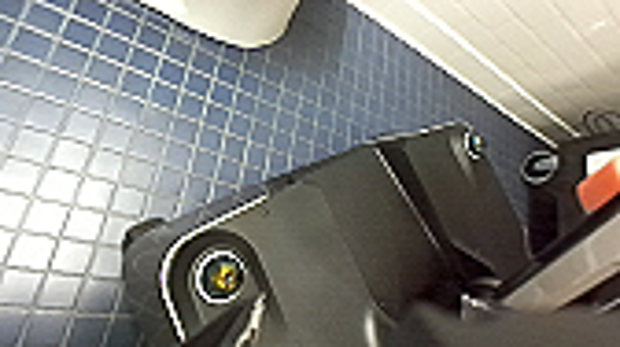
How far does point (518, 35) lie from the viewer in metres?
1.024

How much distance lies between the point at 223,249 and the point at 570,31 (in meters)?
1.197

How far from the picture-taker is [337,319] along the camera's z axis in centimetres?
39.7

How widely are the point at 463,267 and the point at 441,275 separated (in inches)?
1.92

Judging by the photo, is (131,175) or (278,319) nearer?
(278,319)

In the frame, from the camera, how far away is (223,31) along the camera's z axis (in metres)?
0.676

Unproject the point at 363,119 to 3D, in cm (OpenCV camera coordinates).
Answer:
(15.6, -17.0, 89.2)

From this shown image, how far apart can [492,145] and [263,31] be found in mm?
954

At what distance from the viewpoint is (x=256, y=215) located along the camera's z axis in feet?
1.270

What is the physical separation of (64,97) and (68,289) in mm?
308

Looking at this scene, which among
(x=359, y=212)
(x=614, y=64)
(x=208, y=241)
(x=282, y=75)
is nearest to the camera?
(x=208, y=241)

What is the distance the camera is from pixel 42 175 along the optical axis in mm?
508

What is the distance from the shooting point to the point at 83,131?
0.546m

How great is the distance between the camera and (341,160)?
21.28 inches

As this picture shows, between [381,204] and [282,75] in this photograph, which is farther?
[282,75]

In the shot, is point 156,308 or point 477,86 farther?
point 477,86

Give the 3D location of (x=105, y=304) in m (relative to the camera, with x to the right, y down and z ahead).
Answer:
(-0.316, 0.192, 0.518)

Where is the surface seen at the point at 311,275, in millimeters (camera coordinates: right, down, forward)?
(7, 111, 400)

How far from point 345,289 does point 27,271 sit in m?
0.457

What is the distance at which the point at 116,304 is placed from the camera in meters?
0.526

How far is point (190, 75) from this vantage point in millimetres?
659

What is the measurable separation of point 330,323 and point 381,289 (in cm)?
11.8

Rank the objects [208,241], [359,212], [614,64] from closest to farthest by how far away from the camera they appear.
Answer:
[208,241], [359,212], [614,64]
